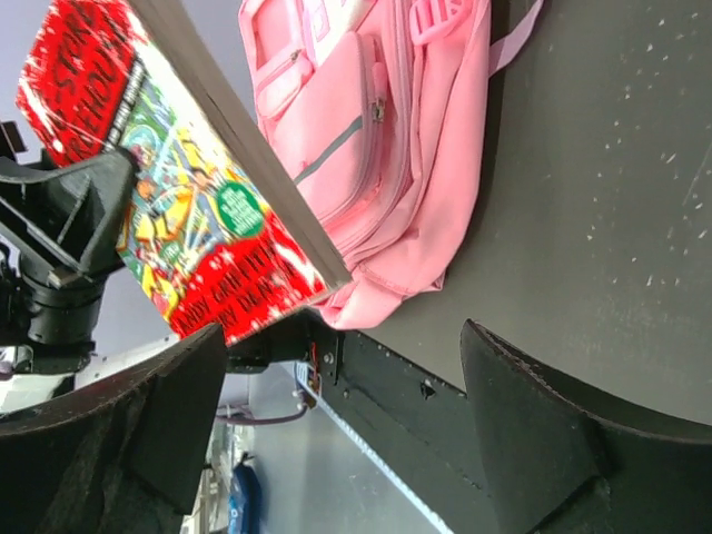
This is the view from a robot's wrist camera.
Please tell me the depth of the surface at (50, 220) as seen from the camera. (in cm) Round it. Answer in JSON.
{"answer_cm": 27}
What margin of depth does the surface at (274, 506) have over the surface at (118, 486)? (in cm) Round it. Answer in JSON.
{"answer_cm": 70}
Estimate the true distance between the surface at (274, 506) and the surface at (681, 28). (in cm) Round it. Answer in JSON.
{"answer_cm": 84}
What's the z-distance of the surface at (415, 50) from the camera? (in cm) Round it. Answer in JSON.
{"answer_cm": 31}
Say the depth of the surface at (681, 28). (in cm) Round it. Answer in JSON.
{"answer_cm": 21}
